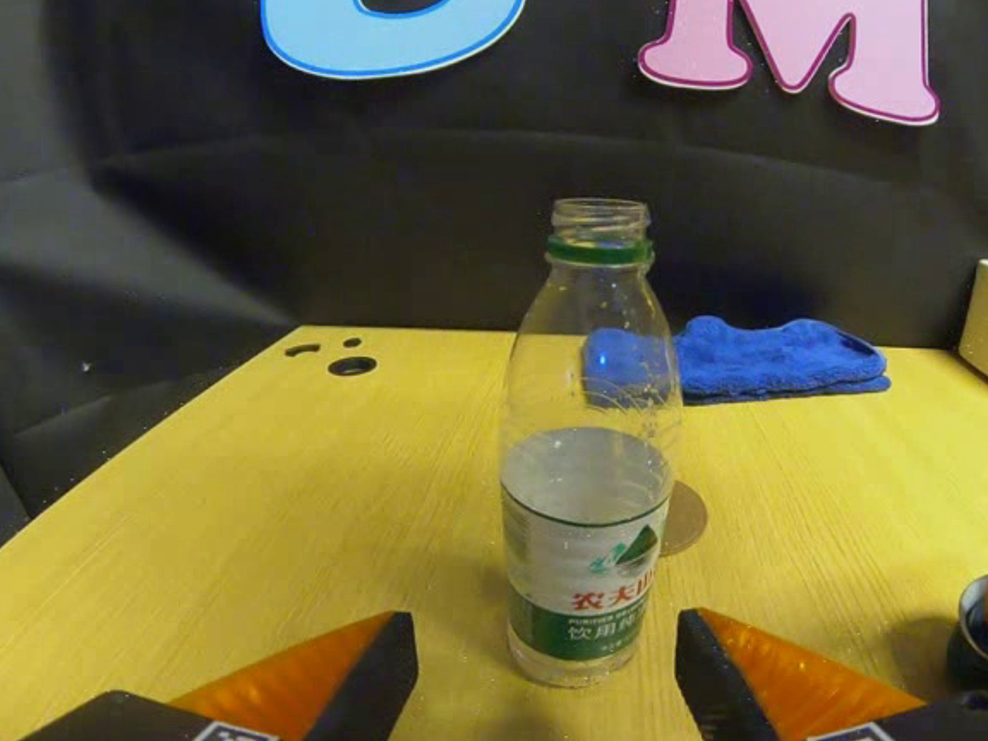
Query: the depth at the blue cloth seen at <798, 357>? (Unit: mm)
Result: 543 mm.
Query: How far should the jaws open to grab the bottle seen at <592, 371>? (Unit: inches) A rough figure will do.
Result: Close to 2 in.
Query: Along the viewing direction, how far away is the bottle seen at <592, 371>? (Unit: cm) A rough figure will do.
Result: The depth is 16 cm.
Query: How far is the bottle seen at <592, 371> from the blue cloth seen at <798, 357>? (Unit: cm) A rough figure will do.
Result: Around 47 cm, point to point.
